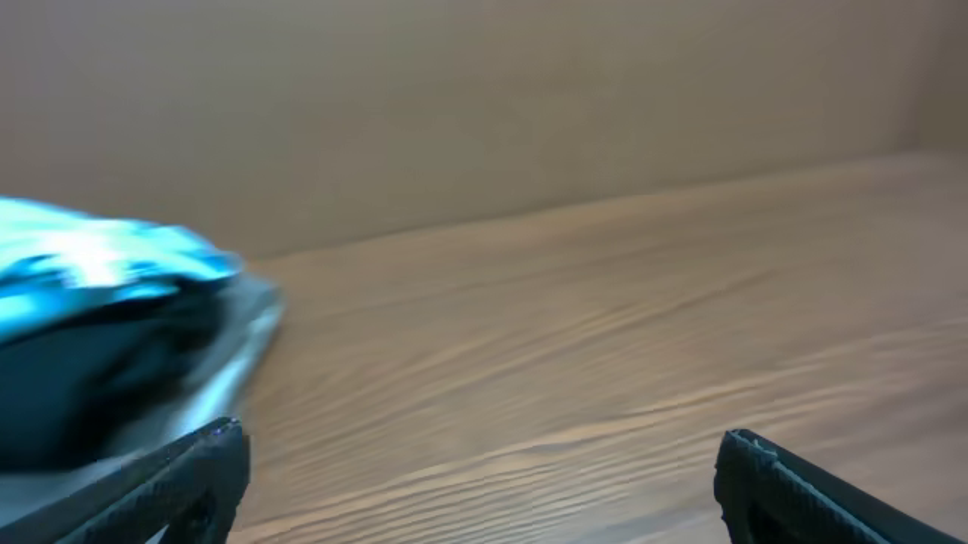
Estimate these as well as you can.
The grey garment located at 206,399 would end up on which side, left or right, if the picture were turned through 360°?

left

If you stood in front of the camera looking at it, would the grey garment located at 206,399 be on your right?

yes

